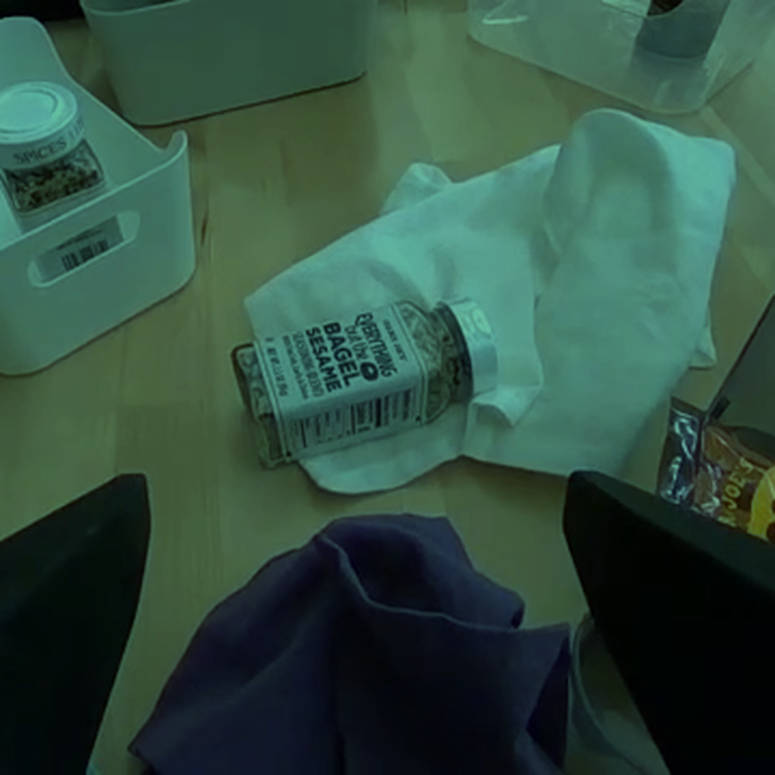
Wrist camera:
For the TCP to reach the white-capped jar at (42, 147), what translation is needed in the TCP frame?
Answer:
11.3 cm left; 4.7 cm up; 20.8 cm forward
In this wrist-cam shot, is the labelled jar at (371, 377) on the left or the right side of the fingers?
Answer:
right
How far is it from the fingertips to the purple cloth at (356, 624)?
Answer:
~10.1 cm
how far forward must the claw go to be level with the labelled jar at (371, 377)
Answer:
~17.0 cm
